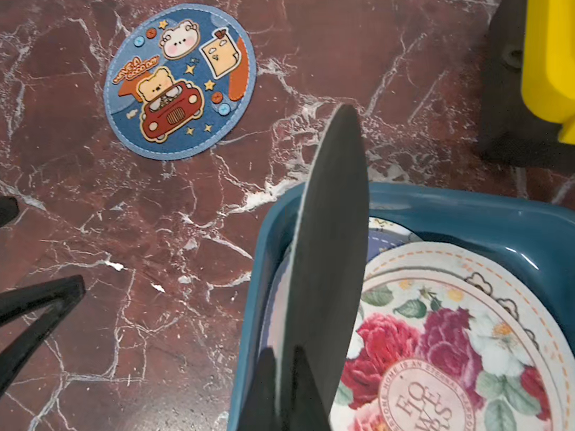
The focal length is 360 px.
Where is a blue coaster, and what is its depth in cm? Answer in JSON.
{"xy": [179, 88], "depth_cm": 40.3}
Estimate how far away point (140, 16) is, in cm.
44.3
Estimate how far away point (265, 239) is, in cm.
27.1
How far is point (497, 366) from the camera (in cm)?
26.3
